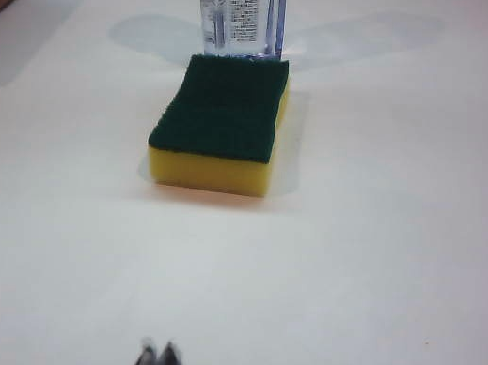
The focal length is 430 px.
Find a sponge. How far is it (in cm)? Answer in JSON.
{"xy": [212, 139], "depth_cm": 24.0}
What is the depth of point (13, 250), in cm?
22.6
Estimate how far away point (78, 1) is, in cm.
46.0
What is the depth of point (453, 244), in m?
0.21
